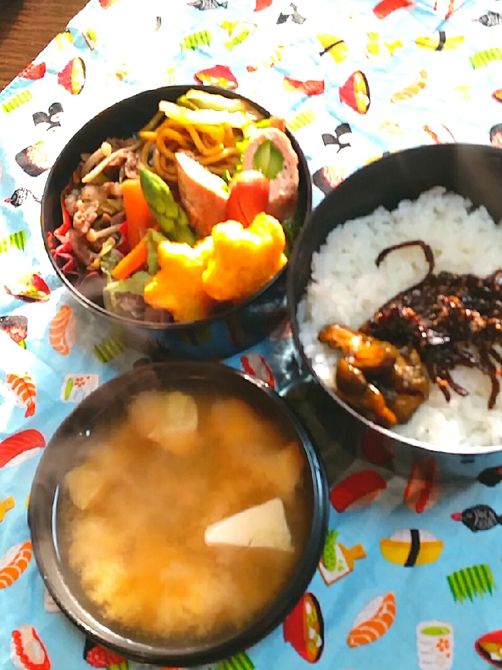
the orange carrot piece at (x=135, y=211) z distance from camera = 15.7 in
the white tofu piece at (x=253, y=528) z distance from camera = 13.9 in
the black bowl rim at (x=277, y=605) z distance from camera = 13.3 in
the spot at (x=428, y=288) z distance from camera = 14.7 in
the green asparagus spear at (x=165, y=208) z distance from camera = 15.2 in
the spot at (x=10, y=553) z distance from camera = 14.7 in
